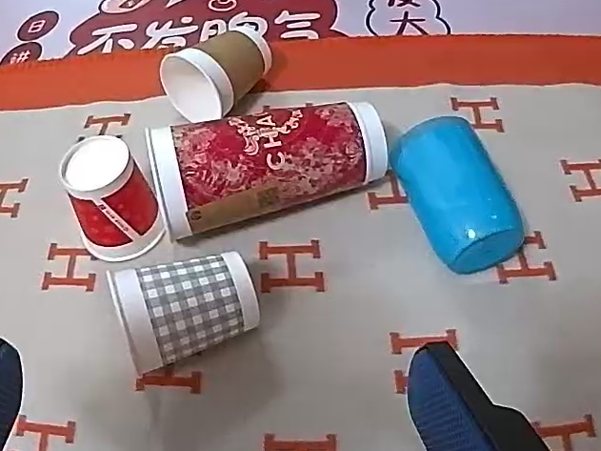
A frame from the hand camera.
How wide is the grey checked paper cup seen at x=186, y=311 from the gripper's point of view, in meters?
Looks like 0.06 meters.

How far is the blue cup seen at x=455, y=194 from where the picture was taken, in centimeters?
Looks like 37 centimeters.

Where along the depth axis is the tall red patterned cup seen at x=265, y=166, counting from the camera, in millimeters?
Its depth is about 398 millimeters.

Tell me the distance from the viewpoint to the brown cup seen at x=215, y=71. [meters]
Estimated at 0.48 meters.

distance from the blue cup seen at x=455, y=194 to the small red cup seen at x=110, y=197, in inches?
Around 9 inches, point to point.

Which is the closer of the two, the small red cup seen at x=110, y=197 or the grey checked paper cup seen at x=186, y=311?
Closer: the grey checked paper cup

